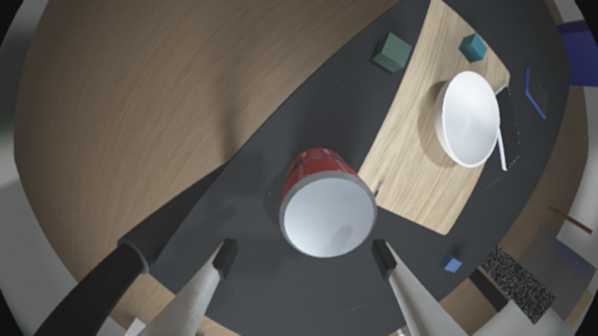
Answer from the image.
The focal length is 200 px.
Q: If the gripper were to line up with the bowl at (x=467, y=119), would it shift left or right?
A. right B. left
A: A
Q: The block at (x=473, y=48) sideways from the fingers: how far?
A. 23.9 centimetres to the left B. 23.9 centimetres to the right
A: B
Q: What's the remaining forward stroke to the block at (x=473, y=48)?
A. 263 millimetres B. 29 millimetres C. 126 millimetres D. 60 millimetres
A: C
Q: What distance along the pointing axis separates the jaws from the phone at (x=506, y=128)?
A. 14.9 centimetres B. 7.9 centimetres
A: A
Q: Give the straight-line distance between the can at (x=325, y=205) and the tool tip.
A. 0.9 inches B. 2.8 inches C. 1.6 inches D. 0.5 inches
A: C
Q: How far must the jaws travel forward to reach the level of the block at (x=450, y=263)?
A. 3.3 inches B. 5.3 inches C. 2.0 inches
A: B
